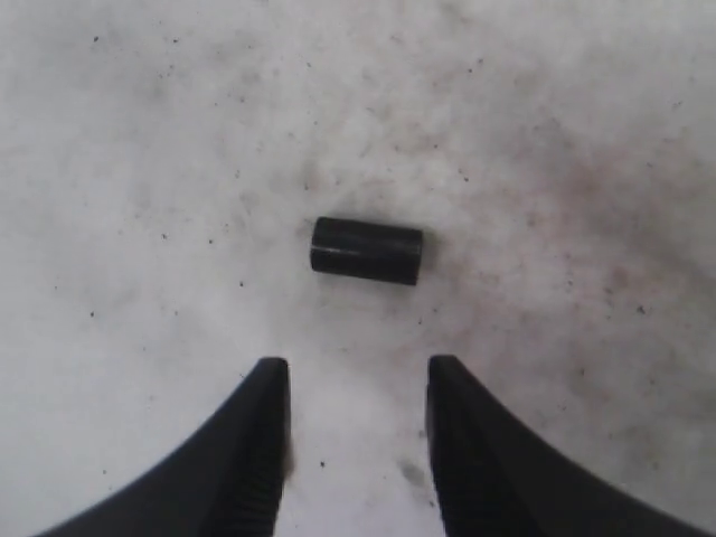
The physical width of the short black sleeve near (367, 250) comes out to 1.7 centimeters.
End to end, the short black sleeve near (367, 250) spans about 3.3 centimeters.
The short black sleeve near (367, 250) is at a depth of 16.4 centimeters.
